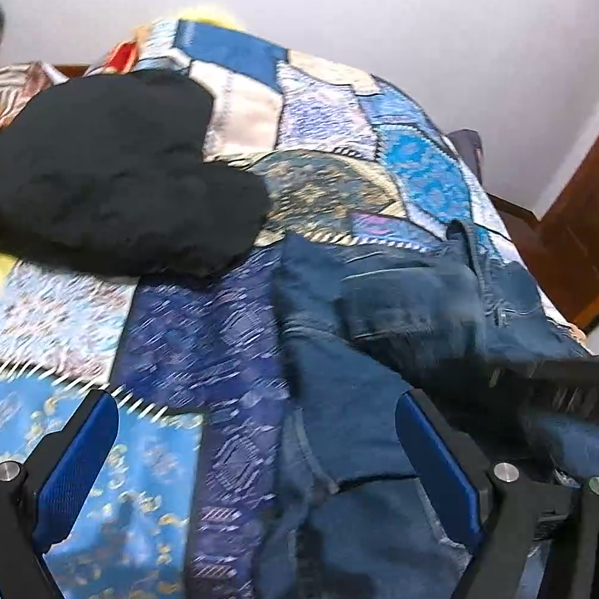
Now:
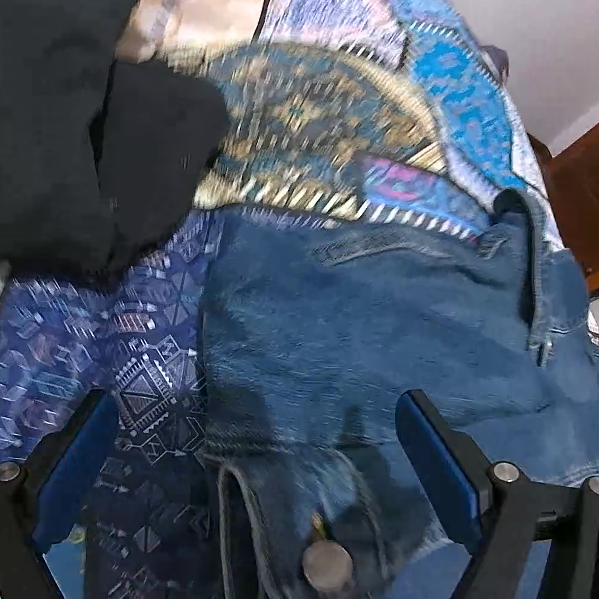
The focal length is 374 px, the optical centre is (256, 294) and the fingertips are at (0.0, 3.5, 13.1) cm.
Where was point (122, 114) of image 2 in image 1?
[210, 189]
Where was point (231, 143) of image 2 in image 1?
[273, 213]
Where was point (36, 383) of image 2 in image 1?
[166, 336]
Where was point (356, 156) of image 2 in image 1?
[348, 212]
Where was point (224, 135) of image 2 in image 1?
[268, 208]
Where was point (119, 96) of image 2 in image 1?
[207, 177]
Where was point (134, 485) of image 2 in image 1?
[240, 371]
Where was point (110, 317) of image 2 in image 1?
[213, 302]
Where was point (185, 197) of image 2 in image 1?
[250, 240]
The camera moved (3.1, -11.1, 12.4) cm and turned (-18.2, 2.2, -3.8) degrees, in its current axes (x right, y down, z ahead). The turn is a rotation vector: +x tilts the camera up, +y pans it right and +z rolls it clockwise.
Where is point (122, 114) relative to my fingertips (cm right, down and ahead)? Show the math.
Match in image 1: (210, 189)
Lens distortion: too large to triangulate
Depth ~ 18.6 cm
Right of the camera ~ -7.6 cm
Down from the camera ~ -10.2 cm
From the fingertips = (right, down, depth) - fingertips = (-7.6, -10.2, 18.6) - (0.0, 3.5, 13.1) = (-7.6, -13.7, 5.5) cm
Would closing now pinch that exact spot? no
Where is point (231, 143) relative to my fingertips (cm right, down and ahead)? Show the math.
Match in image 1: (273, 213)
Lens distortion: too large to triangulate
Depth ~ 23.1 cm
Right of the camera ~ -1.6 cm
Down from the camera ~ -9.9 cm
From the fingertips = (right, down, depth) - fingertips = (-1.6, -9.9, 23.1) - (0.0, 3.5, 13.1) = (-1.6, -13.4, 10.0) cm
Would closing now pinch that exact spot? no
